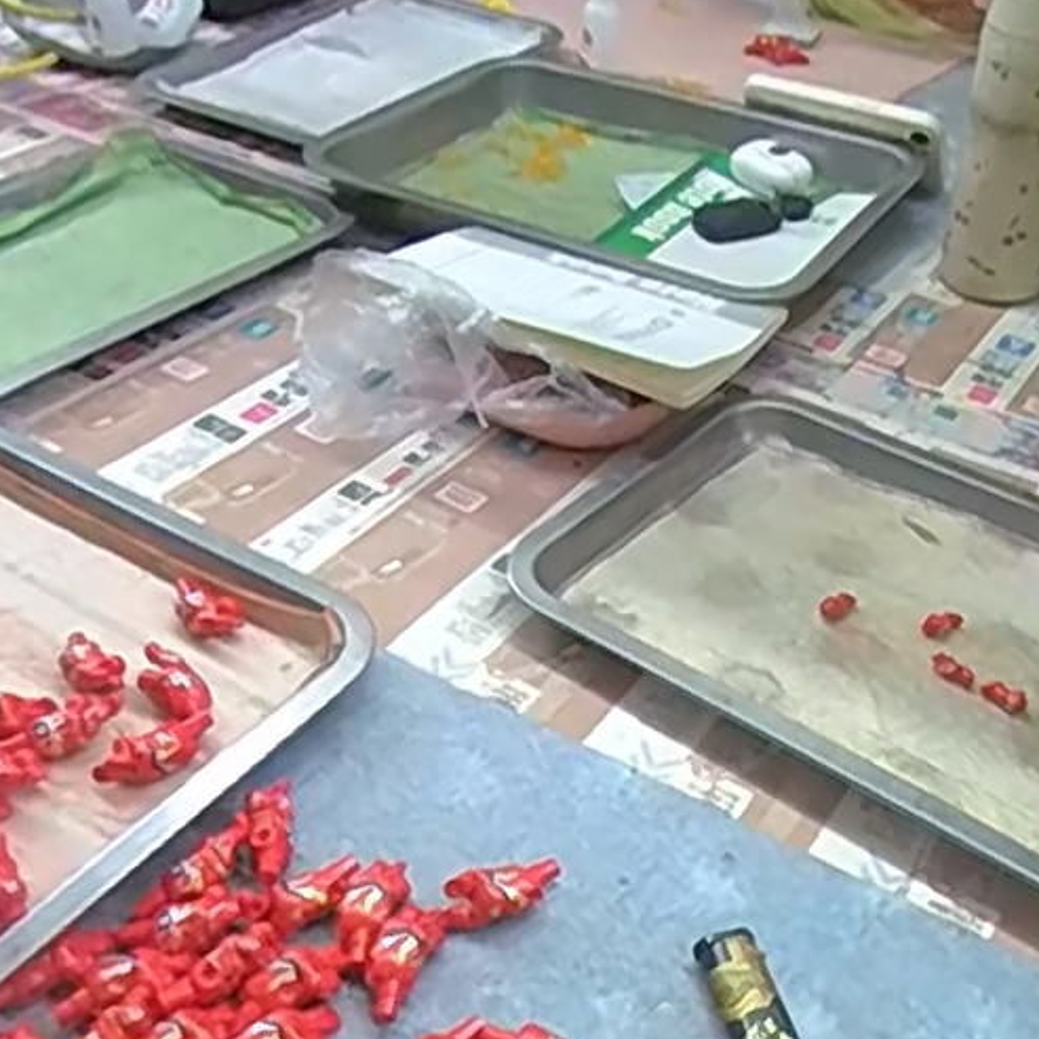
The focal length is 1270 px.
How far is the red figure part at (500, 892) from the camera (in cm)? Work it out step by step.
Edge pixels: (439, 911), (560, 870)
Real size ≈ 4.3 cm
Size in the image = √((560 - 439)² + (911 - 870)²) = 128 px
Depth = focal length · real size / size in the image = 1270 · 4.3 / 128 = 42.7 cm
